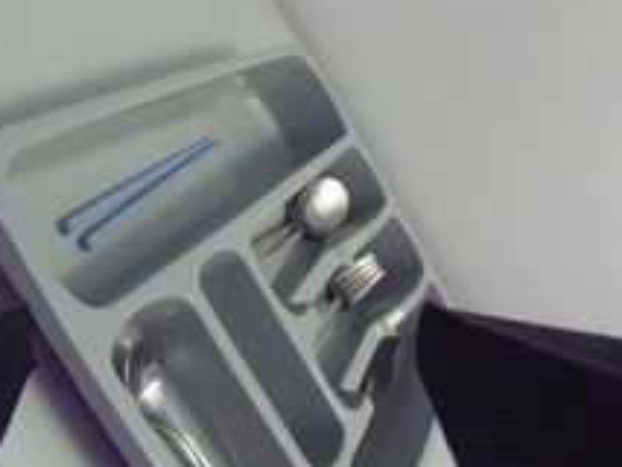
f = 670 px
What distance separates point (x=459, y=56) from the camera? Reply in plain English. I'd say 70.5 cm.
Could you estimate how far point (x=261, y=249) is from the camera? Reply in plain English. I'd say 43.8 cm.
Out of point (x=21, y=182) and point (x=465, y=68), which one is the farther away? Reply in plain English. I think point (x=465, y=68).
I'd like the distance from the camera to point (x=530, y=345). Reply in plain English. The camera is 7.6 cm from point (x=530, y=345).
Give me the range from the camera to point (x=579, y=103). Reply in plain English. 68.9 cm.
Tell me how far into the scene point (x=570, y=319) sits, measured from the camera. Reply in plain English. About 78.0 cm from the camera.
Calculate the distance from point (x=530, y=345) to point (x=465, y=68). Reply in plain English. roughly 67.7 cm
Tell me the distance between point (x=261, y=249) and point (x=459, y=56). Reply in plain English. I'd say 39.0 cm.
